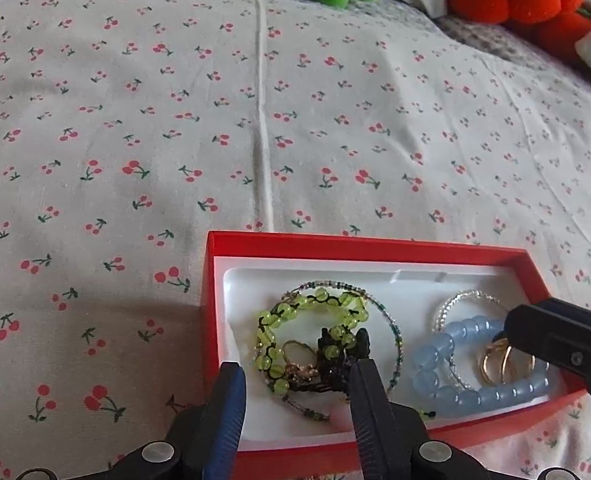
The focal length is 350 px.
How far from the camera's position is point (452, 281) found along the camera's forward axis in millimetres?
210

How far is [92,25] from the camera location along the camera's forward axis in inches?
12.74

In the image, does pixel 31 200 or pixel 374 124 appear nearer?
pixel 31 200

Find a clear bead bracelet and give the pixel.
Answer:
[456,303]

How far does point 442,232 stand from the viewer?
0.280 metres

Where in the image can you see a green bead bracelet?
(299, 304)

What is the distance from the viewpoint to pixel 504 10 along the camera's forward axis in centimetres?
65.2

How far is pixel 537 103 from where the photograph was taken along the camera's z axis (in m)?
0.454

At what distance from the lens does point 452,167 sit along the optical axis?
340 mm

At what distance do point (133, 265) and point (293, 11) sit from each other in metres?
0.334

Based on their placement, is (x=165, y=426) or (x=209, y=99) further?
(x=209, y=99)

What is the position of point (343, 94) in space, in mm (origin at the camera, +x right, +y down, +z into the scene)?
(42, -132, 357)

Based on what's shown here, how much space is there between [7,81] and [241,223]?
268 mm

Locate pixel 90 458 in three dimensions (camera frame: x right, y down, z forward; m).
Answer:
(-0.087, 0.090, 0.140)

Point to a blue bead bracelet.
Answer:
(437,358)

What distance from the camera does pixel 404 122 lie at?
1.140ft

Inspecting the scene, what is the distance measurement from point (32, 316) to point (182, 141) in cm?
15.9

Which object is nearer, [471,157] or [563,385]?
[563,385]

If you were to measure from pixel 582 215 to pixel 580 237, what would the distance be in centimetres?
5.3

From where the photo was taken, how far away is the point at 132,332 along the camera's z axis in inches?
7.28

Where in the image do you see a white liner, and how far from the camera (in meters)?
(223, 309), 0.163 meters
